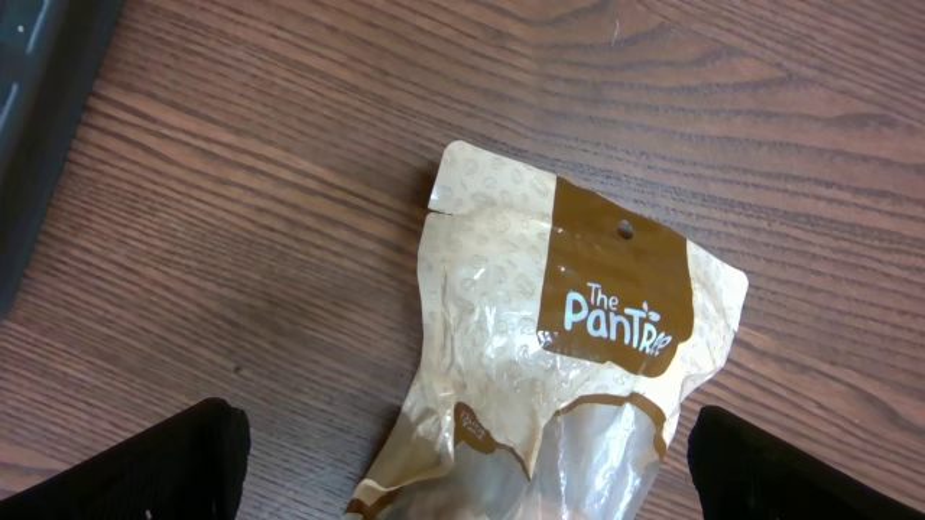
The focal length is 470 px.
With 0.1 m more along my pointing direction, would I still be short of the brown snack pouch at (583, 305)?
=> No
left or right of the gripper, the brown snack pouch at (583, 305)?
=> Right for the brown snack pouch at (583, 305).
